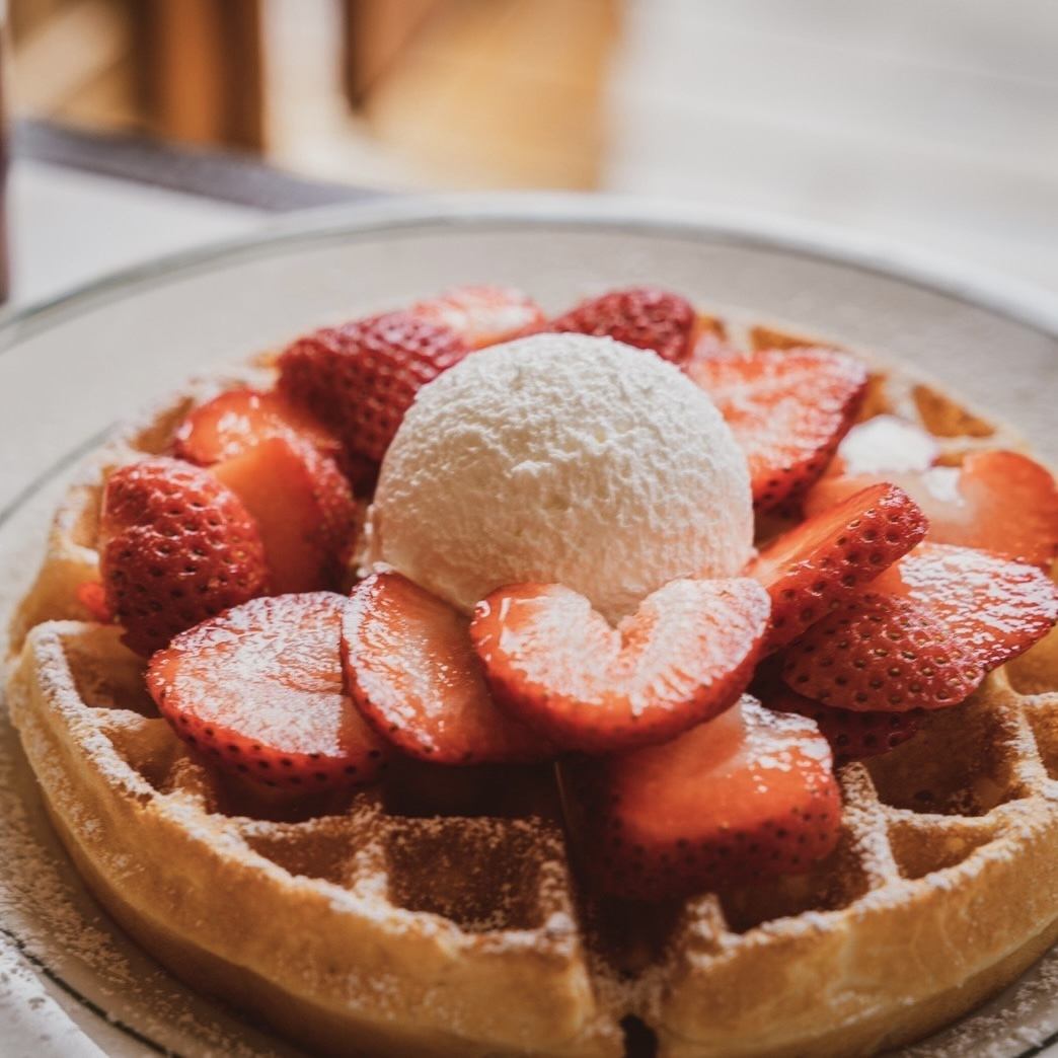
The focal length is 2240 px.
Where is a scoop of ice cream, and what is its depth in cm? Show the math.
Position in the image: (561, 477)
Edges: (381, 480), (746, 474)
Apparent size = √((746 - 381)² + (480 - 474)²) = 365 px
Real size ≈ 5.3 cm
Depth = focal length · real size / apparent size = 2240 · 5.3 / 365 = 32.5 cm
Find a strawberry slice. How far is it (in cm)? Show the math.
Position in the image: (620, 660)
Edges: (484, 669), (758, 650)
Apparent size = √((758 - 484)² + (669 - 650)²) = 275 px
Real size ≈ 3.6 cm
Depth = focal length · real size / apparent size = 2240 · 3.6 / 275 = 29.3 cm
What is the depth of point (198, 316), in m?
0.45
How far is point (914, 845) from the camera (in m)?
0.31
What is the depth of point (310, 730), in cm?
30.5
